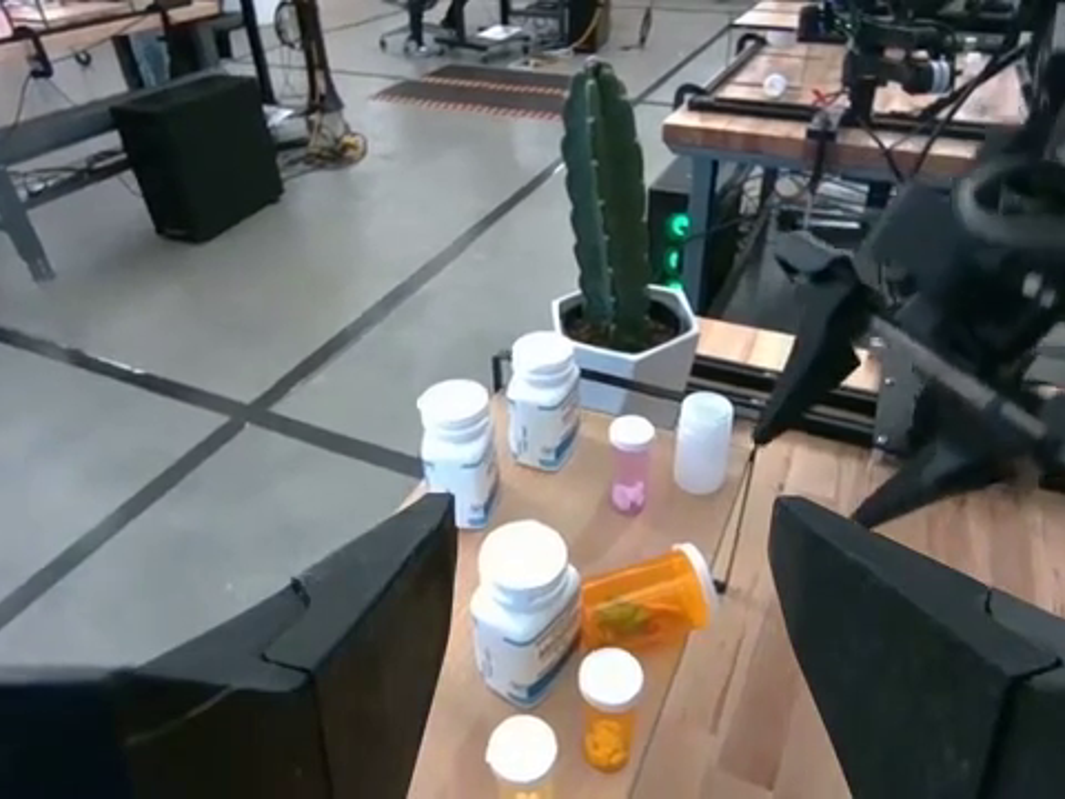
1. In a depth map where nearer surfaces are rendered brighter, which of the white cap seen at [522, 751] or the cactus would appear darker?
The cactus
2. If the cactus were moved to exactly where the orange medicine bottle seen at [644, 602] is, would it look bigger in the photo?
Yes
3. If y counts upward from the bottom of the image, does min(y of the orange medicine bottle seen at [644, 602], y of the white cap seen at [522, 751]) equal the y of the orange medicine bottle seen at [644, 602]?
No
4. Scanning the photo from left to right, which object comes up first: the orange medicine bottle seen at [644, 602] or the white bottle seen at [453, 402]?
The white bottle
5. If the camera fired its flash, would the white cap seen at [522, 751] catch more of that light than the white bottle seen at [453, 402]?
Yes
